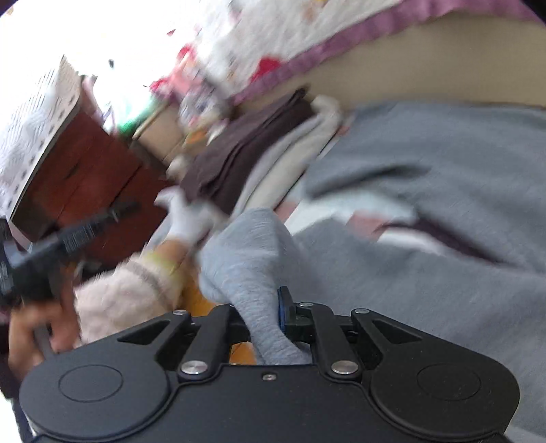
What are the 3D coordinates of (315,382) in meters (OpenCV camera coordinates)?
(0.010, 0.035, 0.051)

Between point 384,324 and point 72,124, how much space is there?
3.322 feet

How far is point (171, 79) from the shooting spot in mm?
856

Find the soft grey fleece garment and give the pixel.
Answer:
(427, 273)

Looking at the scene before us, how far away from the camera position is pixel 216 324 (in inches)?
3.16

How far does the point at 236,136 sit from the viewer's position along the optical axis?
51.6 cm

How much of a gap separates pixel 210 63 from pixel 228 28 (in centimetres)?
22.2

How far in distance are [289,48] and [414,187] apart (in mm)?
481

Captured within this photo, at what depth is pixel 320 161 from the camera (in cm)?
48.2

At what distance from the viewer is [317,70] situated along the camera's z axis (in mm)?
517

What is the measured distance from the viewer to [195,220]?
67.7cm

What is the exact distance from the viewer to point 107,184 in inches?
28.62

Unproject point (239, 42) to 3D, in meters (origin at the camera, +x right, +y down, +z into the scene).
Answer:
(-0.106, -0.567, 0.579)

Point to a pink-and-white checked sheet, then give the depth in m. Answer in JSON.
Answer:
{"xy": [392, 218], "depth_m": 0.295}

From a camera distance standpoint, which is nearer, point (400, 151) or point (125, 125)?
point (400, 151)

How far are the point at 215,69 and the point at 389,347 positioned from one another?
3.199 ft

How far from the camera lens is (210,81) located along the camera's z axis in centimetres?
83.7

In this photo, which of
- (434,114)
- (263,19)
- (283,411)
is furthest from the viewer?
(263,19)

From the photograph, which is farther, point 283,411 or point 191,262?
point 191,262
